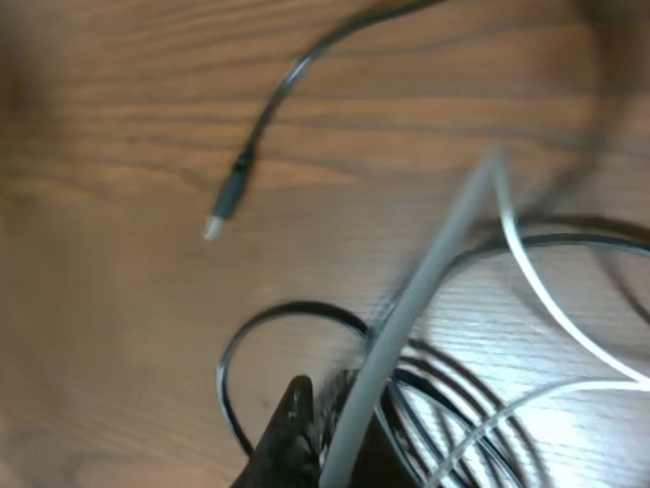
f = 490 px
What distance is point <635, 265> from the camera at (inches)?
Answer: Maybe 7.1 in.
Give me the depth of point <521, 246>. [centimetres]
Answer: The camera is 19.6 cm from point <521, 246>.
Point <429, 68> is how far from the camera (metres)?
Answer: Maybe 0.200 m.
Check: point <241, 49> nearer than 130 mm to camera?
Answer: no
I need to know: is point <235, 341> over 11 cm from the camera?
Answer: yes
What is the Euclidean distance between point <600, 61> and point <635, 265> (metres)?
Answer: 0.074 m
